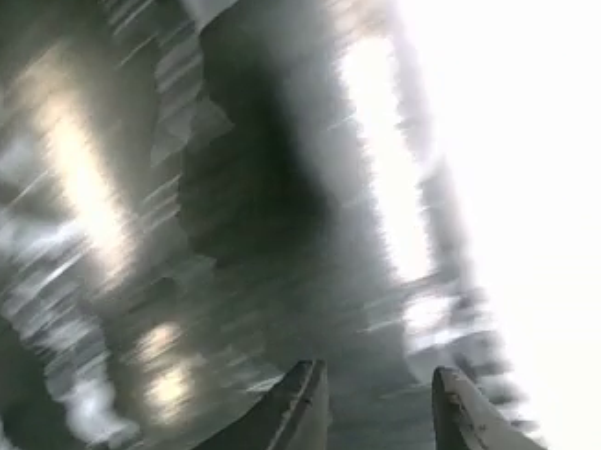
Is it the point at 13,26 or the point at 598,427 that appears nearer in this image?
the point at 13,26

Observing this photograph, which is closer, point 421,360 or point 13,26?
point 13,26

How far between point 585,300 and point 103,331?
148 mm

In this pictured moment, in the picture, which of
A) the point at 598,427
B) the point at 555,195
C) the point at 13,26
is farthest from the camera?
the point at 598,427

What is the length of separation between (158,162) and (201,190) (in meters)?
0.013

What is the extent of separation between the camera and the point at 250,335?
218mm

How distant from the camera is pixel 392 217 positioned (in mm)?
209

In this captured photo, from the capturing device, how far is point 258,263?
0.211 meters

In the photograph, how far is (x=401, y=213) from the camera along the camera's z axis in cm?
20.9

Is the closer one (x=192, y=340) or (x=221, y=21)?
(x=221, y=21)

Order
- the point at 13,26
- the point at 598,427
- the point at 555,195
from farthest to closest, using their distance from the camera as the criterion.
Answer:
the point at 598,427, the point at 555,195, the point at 13,26

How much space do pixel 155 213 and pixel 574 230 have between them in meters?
0.124

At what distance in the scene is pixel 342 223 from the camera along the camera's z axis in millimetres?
209

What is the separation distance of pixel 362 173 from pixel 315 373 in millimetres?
81

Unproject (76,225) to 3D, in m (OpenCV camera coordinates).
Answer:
(-0.060, 0.000, 0.203)

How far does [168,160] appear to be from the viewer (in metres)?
0.201

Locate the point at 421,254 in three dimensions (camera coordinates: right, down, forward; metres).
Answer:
(0.037, 0.009, 0.213)

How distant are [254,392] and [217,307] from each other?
0.101ft

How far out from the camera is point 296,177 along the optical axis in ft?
0.671

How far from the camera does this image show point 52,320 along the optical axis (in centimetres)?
21.1

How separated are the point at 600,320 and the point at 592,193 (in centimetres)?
4.4

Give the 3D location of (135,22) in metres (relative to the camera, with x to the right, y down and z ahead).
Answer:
(-0.041, -0.050, 0.190)

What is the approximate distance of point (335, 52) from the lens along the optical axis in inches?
7.67
